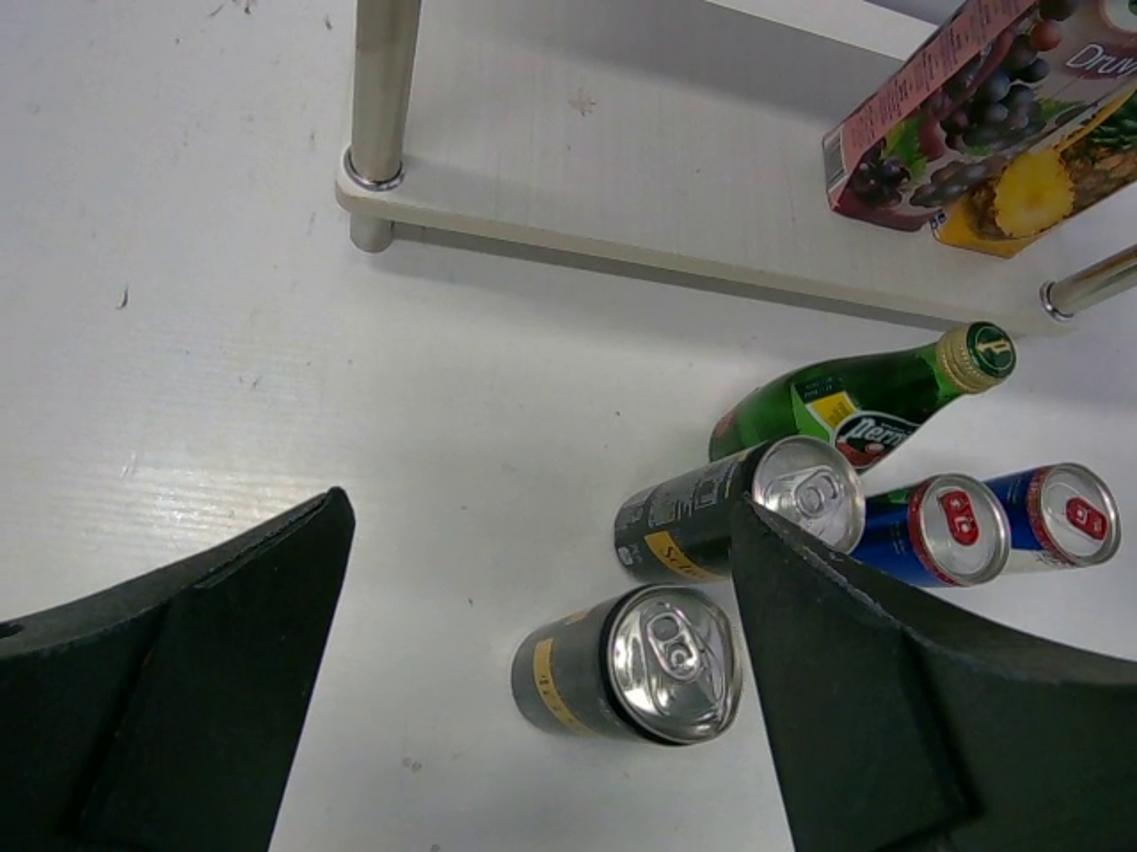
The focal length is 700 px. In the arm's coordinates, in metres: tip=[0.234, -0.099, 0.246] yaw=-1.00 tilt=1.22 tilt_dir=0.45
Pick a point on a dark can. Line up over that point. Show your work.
Dark can: pixel (642, 666)
Where the gripper would land: (413, 595)
Gap right in the picture ≈ 0.065 m
Gap up in the picture ≈ -0.032 m
Picture right, in the arm's axes = (cos(yaw), sin(yaw)) = (cos(-1.00), sin(-1.00)) = (0.540, -0.841)
Picture up, in the arm's axes = (-sin(yaw), cos(yaw)) = (0.841, 0.540)
Move = gap right × picture right + gap up × picture up = 0.065 × (0.540, -0.841) + (-0.032) × (0.841, 0.540) = (0.008, -0.072) m
Target = tip + move = (0.234, -0.099) + (0.008, -0.072) = (0.242, -0.171) m
Length of the move = √(0.008² + (-0.072)²) = 0.072 m
Lined up before the move (within 0.02 m)? 0.072 ≥ 0.02, so no
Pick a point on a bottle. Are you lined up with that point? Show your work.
Bottle: pixel (862, 403)
Where the gripper would land: (413, 595)
Gap right in the picture ≈ 0.186 m
Gap up in the picture ≈ 0.086 m
Picture right, in the arm's axes = (cos(yaw), sin(yaw)) = (cos(-1.00), sin(-1.00)) = (0.540, -0.841)
Picture up, in the arm's axes = (-sin(yaw), cos(yaw)) = (0.841, 0.540)
Move = gap right × picture right + gap up × picture up = 0.186 × (0.540, -0.841) + 0.086 × (0.841, 0.540) = (0.173, -0.110) m
Target = tip + move = (0.234, -0.099) + (0.173, -0.110) = (0.407, -0.209) m
Length of the move = √(0.173² + (-0.110)²) = 0.205 m
Lined up (within 0.02 m)? 0.205 ≥ 0.02, so no
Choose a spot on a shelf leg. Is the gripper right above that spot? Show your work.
Shelf leg: pixel (384, 25)
Where the gripper would land: (413, 595)
Gap right in the picture ≈ -0.046 m
Gap up in the picture ≈ 0.196 m
Picture right, in the arm's axes = (cos(yaw), sin(yaw)) = (cos(-1.00), sin(-1.00)) = (0.540, -0.841)
Picture up, in the arm's axes = (-sin(yaw), cos(yaw)) = (0.841, 0.540)
Move = gap right × picture right + gap up × picture up = -0.046 × (0.540, -0.841) + 0.196 × (0.841, 0.540) = (0.140, 0.145) m
Target = tip + move = (0.234, -0.099) + (0.140, 0.145) = (0.374, 0.046) m
Length of the move = √(0.140² + 0.145²) = 0.202 m
Lined up (within 0.02 m)? 0.202 ≥ 0.02, so no
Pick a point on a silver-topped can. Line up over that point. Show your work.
Silver-topped can: pixel (1059, 506)
Where the gripper would land: (413, 595)
Gap right in the picture ≈ 0.292 m
Gap up in the picture ≈ 0.044 m
Picture right, in the arm's axes = (cos(yaw), sin(yaw)) = (cos(-1.00), sin(-1.00)) = (0.540, -0.841)
Picture up, in the arm's axes = (-sin(yaw), cos(yaw)) = (0.841, 0.540)
Move = gap right × picture right + gap up × picture up = 0.292 × (0.540, -0.841) + 0.044 × (0.841, 0.540) = (0.195, -0.222) m
Target = tip + move = (0.234, -0.099) + (0.195, -0.222) = (0.429, -0.321) m
Length of the move = √(0.195² + (-0.222)²) = 0.295 m
Lined up before the move (within 0.02 m)? 0.295 ≥ 0.02, so no
